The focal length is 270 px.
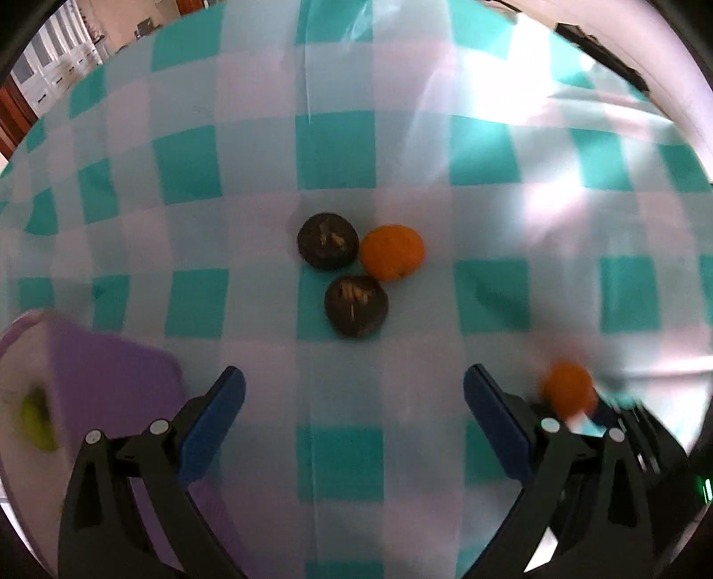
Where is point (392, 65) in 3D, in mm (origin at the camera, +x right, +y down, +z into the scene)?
(25, -154, 136)

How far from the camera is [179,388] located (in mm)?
161

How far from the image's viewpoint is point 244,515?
0.444 feet

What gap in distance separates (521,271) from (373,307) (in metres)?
0.111

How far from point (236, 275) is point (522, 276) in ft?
0.684

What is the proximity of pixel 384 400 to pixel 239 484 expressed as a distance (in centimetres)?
12.0

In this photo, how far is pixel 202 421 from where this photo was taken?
6.9cm

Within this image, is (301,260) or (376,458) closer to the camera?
(376,458)

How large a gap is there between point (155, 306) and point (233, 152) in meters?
0.137

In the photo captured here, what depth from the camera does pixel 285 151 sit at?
0.167 metres

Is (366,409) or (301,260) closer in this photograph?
(366,409)

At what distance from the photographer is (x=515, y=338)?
171 millimetres

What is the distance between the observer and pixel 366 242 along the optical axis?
0.541 ft

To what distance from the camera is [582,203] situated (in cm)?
14.6

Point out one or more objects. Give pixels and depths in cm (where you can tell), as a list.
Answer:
- teal-and-white checked tablecloth (338,151): 17.0 cm
- purple tray (111,378)

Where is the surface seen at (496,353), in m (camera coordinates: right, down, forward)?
(0.099, 0.042, 0.172)

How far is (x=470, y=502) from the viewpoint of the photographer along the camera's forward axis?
139mm
